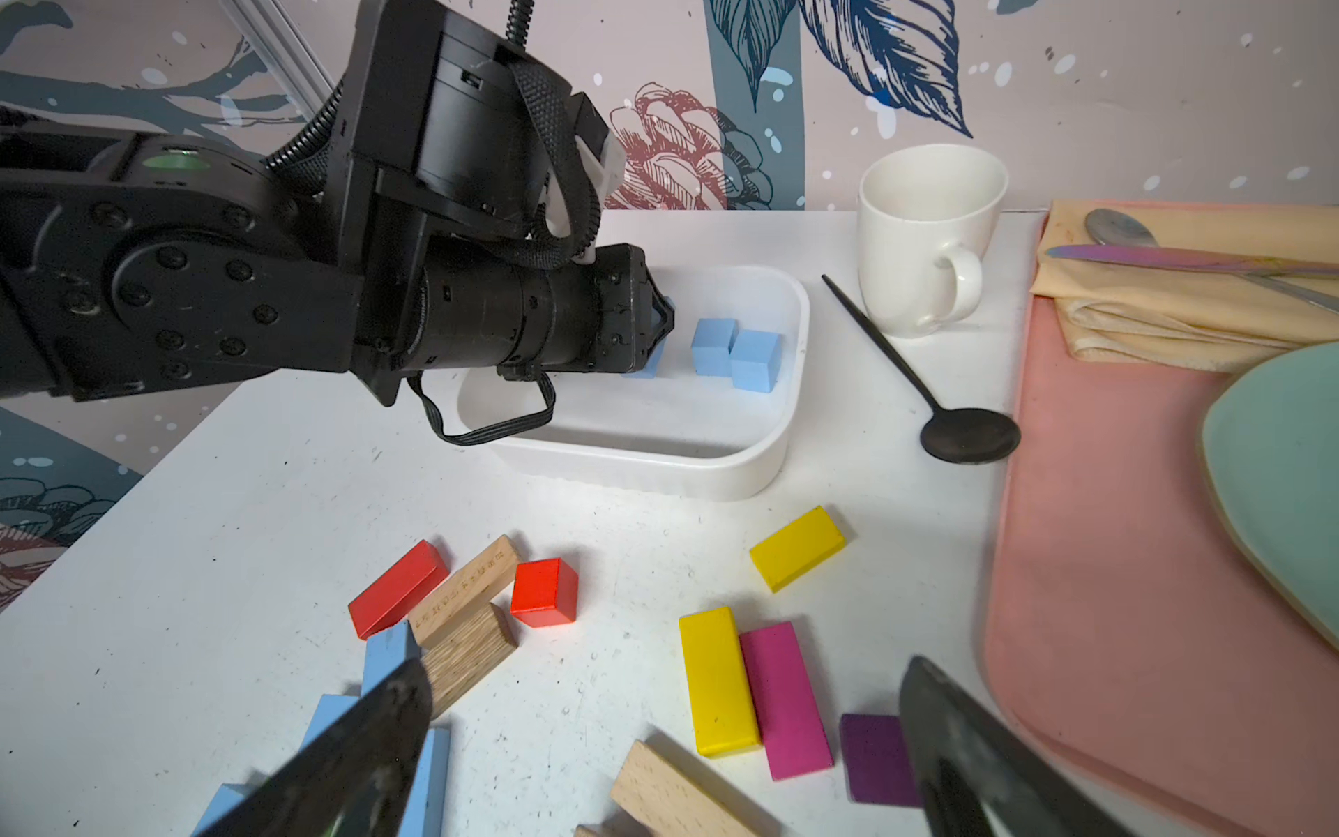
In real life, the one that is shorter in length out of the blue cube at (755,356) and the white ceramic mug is the blue cube.
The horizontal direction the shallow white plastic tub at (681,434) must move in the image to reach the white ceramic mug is right.
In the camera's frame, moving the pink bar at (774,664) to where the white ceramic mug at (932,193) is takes 128 mm to the right, 258 mm up and 85 mm forward.
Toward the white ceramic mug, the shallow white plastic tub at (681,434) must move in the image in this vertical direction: up.
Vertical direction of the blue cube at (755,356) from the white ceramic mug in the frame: down
